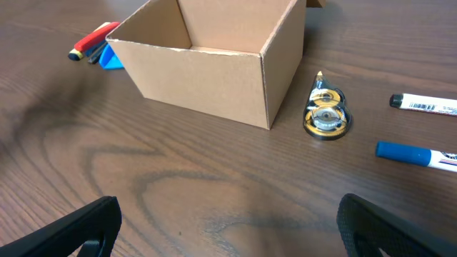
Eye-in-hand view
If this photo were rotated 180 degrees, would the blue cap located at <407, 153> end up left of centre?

yes

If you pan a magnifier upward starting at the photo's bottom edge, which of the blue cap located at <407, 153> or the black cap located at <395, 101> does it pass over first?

the blue cap

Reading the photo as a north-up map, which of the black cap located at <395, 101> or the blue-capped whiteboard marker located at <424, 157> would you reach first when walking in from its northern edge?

the black cap

